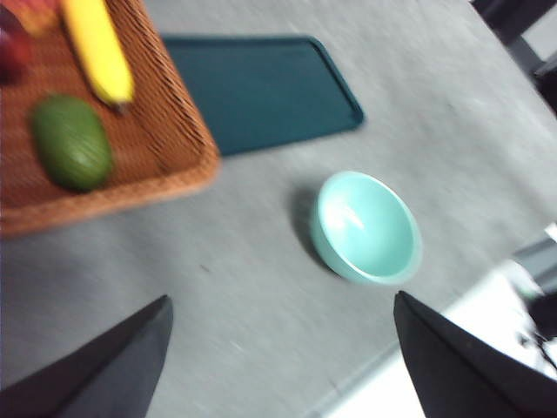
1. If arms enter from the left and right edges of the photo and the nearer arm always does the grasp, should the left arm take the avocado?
Yes
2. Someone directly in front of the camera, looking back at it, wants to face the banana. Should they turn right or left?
Right
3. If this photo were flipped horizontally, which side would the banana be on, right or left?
Right
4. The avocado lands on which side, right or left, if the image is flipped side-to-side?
Right
